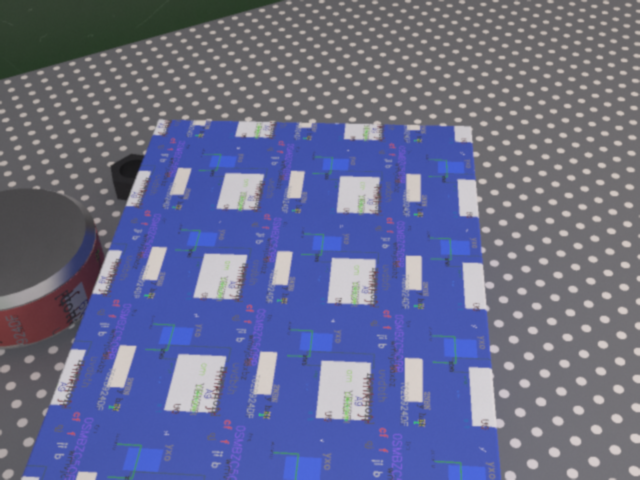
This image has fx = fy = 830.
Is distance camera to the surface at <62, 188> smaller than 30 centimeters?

Nope.

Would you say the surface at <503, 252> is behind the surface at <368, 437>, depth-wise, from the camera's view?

Yep.

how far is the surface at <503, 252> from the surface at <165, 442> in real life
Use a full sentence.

The segment joining the surface at <165, 442> and the surface at <503, 252> has a length of 22.0 centimeters.

